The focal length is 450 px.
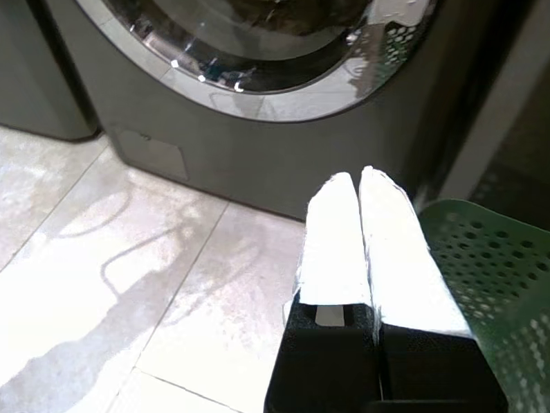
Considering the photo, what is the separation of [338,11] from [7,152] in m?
0.898

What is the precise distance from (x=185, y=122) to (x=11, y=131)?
1.835 ft

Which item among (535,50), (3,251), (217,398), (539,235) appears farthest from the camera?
(3,251)

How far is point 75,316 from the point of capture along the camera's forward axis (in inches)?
34.13

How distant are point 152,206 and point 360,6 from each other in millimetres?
648

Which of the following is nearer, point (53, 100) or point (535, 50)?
point (535, 50)

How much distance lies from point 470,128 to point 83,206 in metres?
0.803

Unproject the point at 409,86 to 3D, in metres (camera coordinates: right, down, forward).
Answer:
(0.187, -0.168, 0.607)

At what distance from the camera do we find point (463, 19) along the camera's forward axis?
50.6cm

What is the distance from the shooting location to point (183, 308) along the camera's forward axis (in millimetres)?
874

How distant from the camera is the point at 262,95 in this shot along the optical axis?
2.297 feet

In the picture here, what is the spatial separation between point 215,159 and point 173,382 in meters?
0.415

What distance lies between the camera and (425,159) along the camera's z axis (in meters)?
0.739

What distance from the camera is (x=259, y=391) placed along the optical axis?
79.1 cm

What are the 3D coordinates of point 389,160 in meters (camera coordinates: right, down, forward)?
(0.193, -0.078, 0.739)

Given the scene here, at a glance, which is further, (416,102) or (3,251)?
(3,251)

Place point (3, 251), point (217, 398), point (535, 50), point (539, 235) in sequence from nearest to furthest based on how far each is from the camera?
point (535, 50)
point (539, 235)
point (217, 398)
point (3, 251)

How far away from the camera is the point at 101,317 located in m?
0.866

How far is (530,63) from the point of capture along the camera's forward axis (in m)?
0.499

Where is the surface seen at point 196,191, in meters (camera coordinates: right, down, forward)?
(-0.175, -0.035, 1.030)

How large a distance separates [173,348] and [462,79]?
0.661m

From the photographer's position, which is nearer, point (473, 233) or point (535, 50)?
point (535, 50)

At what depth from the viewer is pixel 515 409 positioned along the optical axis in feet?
2.140
